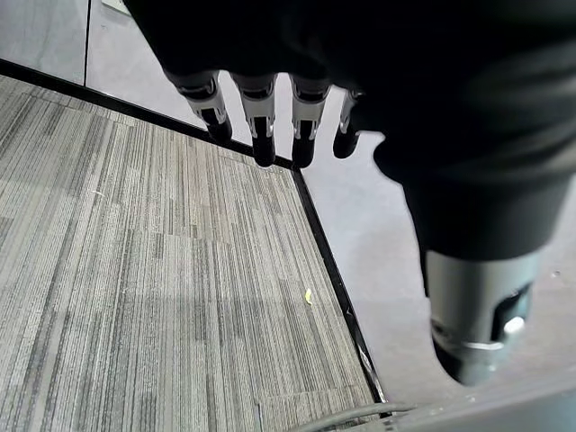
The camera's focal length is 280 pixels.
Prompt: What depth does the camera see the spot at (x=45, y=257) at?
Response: 450 mm

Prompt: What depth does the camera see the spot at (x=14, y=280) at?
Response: 409 mm

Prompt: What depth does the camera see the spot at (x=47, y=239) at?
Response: 469 mm

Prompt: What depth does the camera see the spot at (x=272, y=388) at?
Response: 516 mm

